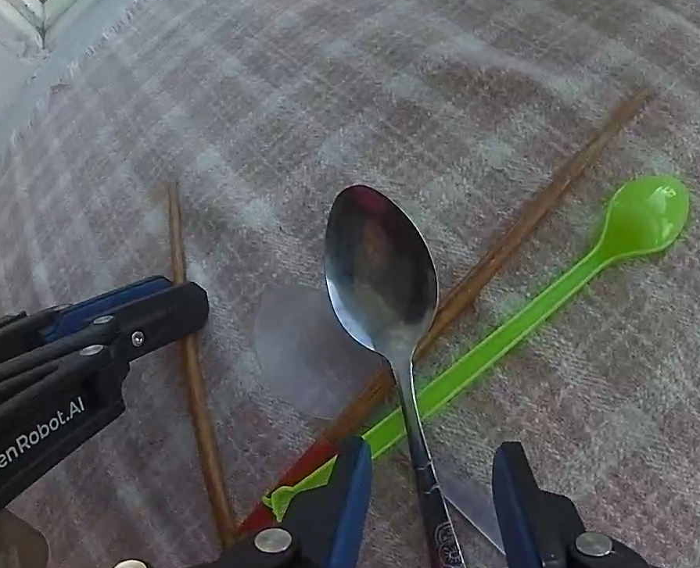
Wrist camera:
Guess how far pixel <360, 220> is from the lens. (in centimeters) It's roughly 14.1 cm from the lens.
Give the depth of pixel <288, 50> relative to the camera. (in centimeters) Its depth is about 22.1 cm.
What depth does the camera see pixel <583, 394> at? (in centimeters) About 12.6 cm.
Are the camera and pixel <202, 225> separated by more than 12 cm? yes
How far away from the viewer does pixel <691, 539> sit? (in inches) Estimated at 3.9 in.
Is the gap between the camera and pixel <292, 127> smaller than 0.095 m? no
